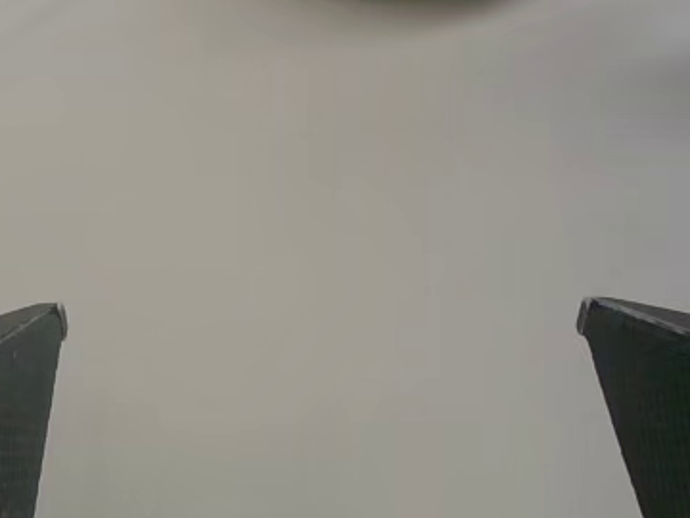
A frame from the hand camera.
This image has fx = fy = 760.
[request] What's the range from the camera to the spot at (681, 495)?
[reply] 8.5 cm
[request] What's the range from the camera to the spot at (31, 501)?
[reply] 8.0 cm
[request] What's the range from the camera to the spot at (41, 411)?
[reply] 8.6 cm
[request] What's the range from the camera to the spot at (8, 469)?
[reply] 7.3 cm
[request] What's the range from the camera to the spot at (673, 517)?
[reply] 8.6 cm
